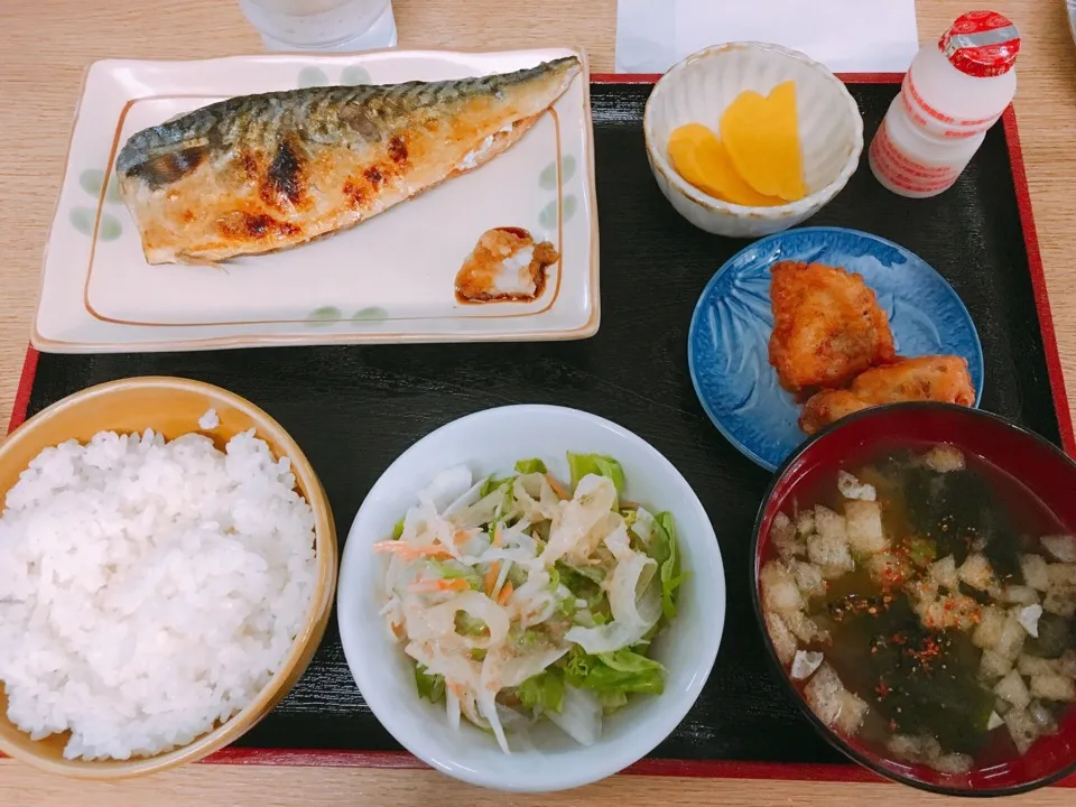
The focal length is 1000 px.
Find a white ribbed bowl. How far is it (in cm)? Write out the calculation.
Location: (716, 94)
Edges: (642, 119), (862, 144)
Apparent size = √((862 − 642)² + (144 − 119)²) = 221 px
True size ≈ 8.9 cm
Depth = focal length × true size / apparent size = 1000 × 8.9 / 221 = 40.3 cm
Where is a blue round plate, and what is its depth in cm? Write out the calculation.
Location: (752, 324)
Edges: (692, 376), (943, 279)
Apparent size = √((943 − 692)² + (376 − 279)²) = 269 px
True size ≈ 10.3 cm
Depth = focal length × true size / apparent size = 1000 × 10.3 / 269 = 38.3 cm
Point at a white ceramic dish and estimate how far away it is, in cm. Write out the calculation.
Location: (333, 268)
Edges: (50, 237), (593, 214)
Apparent size = √((593 − 50)² + (237 − 214)²) = 543 px
True size ≈ 21.9 cm
Depth = focal length × true size / apparent size = 1000 × 21.9 / 543 = 40.3 cm
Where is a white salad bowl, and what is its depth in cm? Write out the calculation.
Location: (549, 742)
Edges: (495, 786), (563, 409)
Apparent size = √((563 − 495)² + (786 − 409)²) = 383 px
True size ≈ 11.5 cm
Depth = focal length × true size / apparent size = 1000 × 11.5 / 383 = 30.0 cm
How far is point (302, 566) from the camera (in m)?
0.323
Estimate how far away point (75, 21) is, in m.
0.463
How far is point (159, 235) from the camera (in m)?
0.395
